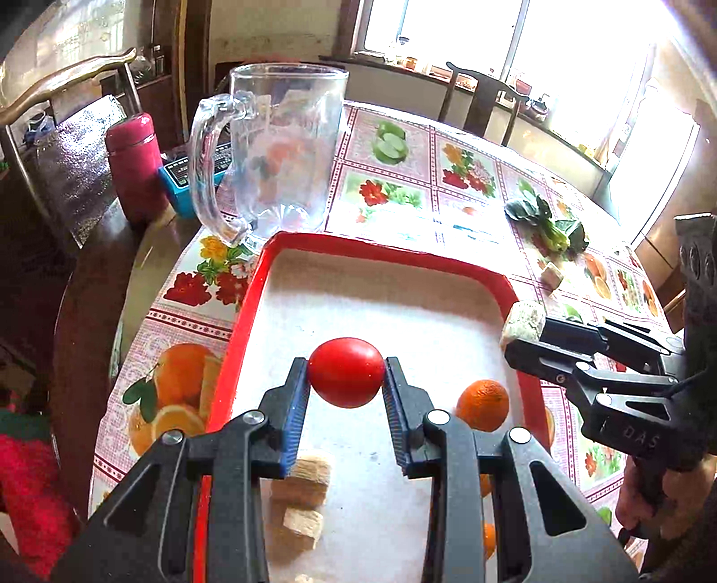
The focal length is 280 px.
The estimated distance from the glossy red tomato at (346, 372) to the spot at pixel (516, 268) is 267 mm.
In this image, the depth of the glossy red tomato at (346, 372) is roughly 104 mm.
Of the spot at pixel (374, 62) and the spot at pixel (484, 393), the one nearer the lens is the spot at pixel (484, 393).
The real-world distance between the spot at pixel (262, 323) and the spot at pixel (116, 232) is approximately 280 mm.
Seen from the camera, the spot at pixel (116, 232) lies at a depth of 266 mm.
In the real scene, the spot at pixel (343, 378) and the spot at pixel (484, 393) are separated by 100 mm, point to point.
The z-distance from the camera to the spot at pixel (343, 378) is 104 mm.
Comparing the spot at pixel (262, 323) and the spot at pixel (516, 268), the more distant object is the spot at pixel (516, 268).
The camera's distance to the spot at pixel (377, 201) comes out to 296 mm.
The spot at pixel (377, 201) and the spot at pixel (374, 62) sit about 1346 mm from each other.
